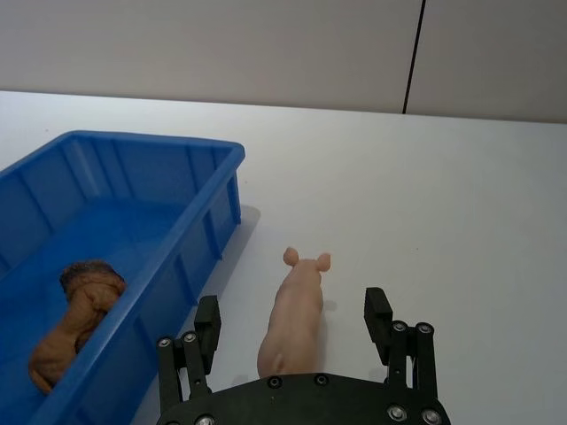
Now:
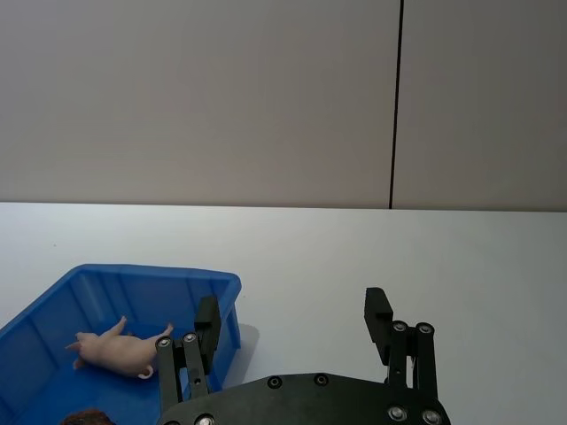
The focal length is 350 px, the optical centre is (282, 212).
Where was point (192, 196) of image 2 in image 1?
[193, 91]
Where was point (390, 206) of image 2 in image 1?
[404, 111]
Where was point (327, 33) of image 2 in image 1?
out of view
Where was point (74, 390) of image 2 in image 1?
[70, 252]
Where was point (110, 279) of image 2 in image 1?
[105, 147]
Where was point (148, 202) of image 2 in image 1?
[146, 96]
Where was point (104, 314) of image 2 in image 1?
[99, 188]
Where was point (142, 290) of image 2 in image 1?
[139, 161]
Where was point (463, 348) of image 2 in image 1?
[471, 235]
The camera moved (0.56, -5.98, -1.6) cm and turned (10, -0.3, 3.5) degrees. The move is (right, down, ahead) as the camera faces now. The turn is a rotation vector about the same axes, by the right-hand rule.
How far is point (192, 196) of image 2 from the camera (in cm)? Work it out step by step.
Same point in image 1: (193, 91)
Lens distortion: small
With the camera's turn undone = (193, 91) rotated by (-10, 0.3, -3.5) degrees = (194, 161)
Parallax in y = 161 - 196 = -35 px
Pixels from centre = 161 - 212 = -51 px
Depth = (focal length × move down - pixels from centre × move ahead) / parallax = (350 × (-5.98) - (-51) × (-1.6)) / (-35) = (-2093 - 81.6) / (-35) = -2174.6 / (-35) = 62.1 cm
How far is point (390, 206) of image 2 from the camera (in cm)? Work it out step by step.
Same point in image 1: (404, 111)
Lens distortion: small
With the camera's turn undone = (404, 111) rotated by (-10, 0.3, -3.5) degrees = (397, 167)
Parallax in y = 167 - 206 = -39 px
Pixels from centre = 167 - 212 = -45 px
Depth = (focal length × move down - pixels from centre × move ahead) / parallax = (350 × (-5.98) - (-45) × (-1.6)) / (-39) = (-2093 - 72) / (-39) = -2165 / (-39) = 55.5 cm
